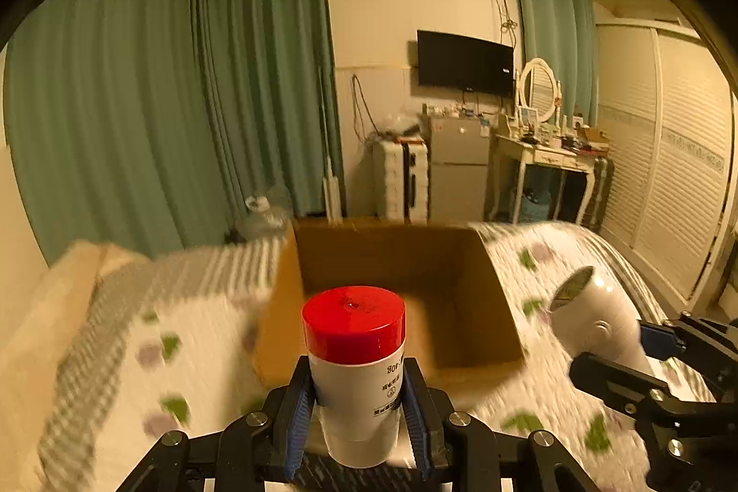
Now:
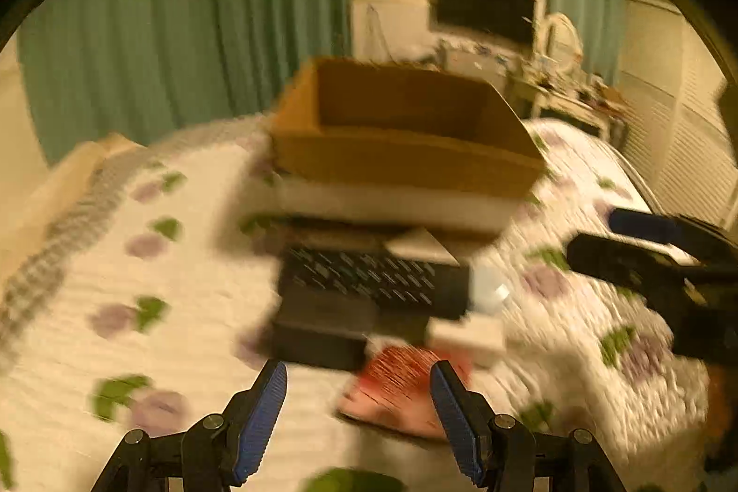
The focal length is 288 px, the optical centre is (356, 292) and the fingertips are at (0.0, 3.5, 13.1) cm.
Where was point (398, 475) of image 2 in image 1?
out of view
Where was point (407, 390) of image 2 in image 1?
out of view
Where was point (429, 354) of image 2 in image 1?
out of view
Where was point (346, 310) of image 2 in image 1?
out of view
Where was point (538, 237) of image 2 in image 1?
[517, 400]
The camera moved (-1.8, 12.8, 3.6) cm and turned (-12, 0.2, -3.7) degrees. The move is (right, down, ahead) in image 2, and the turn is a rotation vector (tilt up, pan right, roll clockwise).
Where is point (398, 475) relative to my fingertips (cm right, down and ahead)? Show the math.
Match in image 1: out of view, so can't triangulate
Depth by eye ~ 12.2 cm
Right of the camera ~ 2.1 cm
Down from the camera ~ 9.2 cm
From the fingertips = (right, down, depth) - fingertips = (2.1, 9.2, 12.2) - (0.0, 3.5, 13.1) = (2.1, 5.7, -0.9) cm
Would closing now pinch that exact spot? no
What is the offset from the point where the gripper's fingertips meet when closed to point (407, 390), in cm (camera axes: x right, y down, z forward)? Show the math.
Match in image 1: out of view, so can't triangulate
Depth by eye ~ 14.6 cm
Right of the camera ~ 2.7 cm
Down from the camera ~ 5.3 cm
From the fingertips = (right, down, depth) - fingertips = (2.7, 5.3, 14.6) - (0.0, 3.5, 13.1) = (2.7, 1.8, 1.5) cm
Would closing now pinch that exact spot? no
